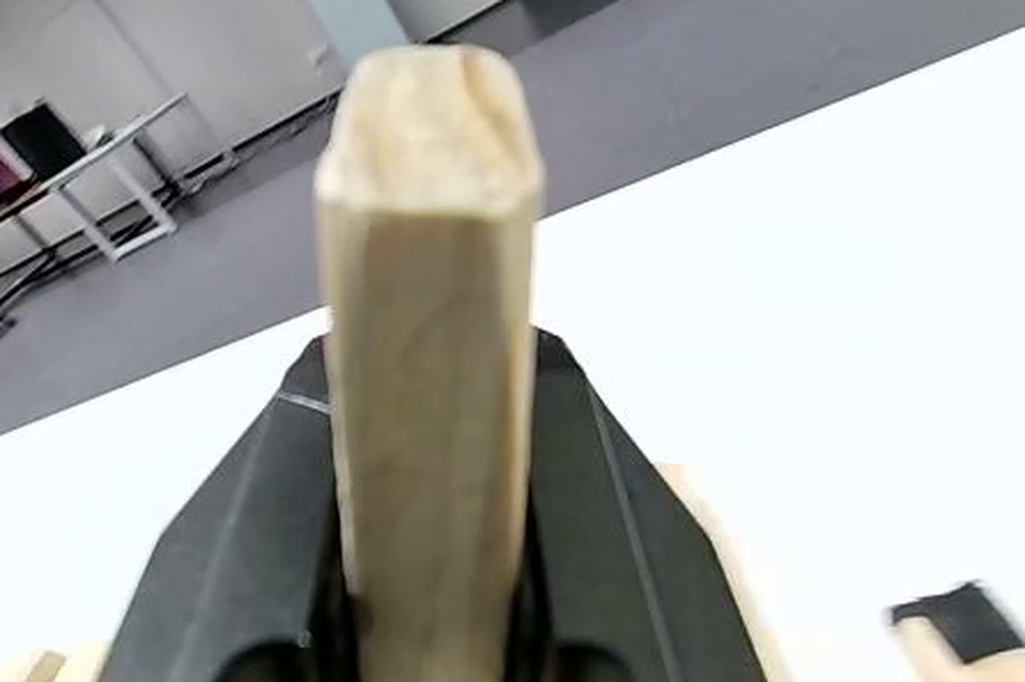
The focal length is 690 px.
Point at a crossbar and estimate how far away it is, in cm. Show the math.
Location: (426, 384)
Opposite edges: (332, 420), (529, 420)
Size in pixels = 529 − 332 = 197 px
Real size ≈ 1.6 cm
Distance from the camera = focal length × real size ÷ size in pixels = 690 × 1.6 ÷ 197 = 5.6 cm
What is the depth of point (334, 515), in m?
0.063
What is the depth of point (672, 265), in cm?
34.5
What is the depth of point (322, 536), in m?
0.060
